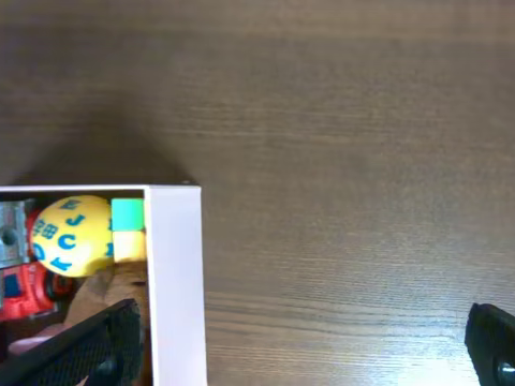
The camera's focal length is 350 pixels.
How far apart sideways are the gripper tips and the yellow lettered ball, and in what direction? Answer in a sentence.

The lateral offset of the yellow lettered ball from the gripper fingertips is 6.9 inches left.

do i go right to grab the box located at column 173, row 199?

nope

Compute the depth of the yellow lettered ball in camera coordinates. Answer in a sentence.

The camera is separated from the yellow lettered ball by 9.9 inches.

